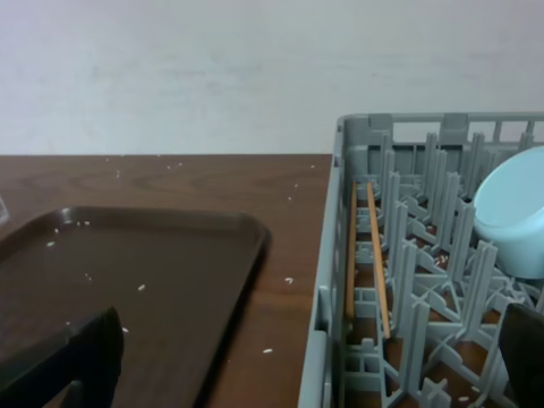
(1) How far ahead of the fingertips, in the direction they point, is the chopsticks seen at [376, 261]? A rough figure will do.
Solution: roughly 22 centimeters
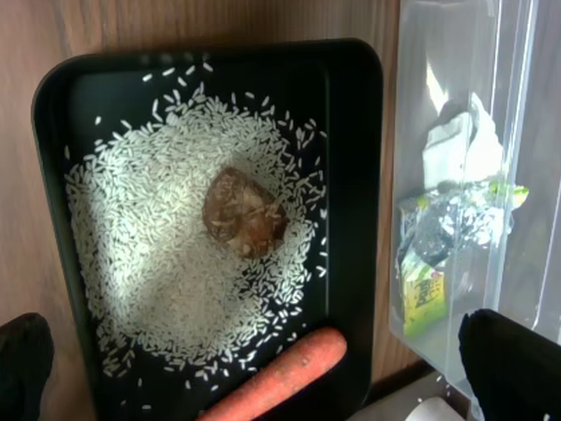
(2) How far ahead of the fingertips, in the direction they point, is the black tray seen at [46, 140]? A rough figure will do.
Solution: roughly 12 centimeters
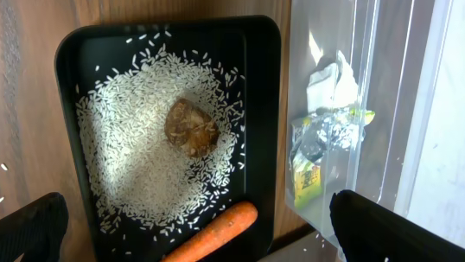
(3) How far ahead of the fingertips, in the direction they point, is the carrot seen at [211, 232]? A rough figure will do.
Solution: roughly 14 centimeters
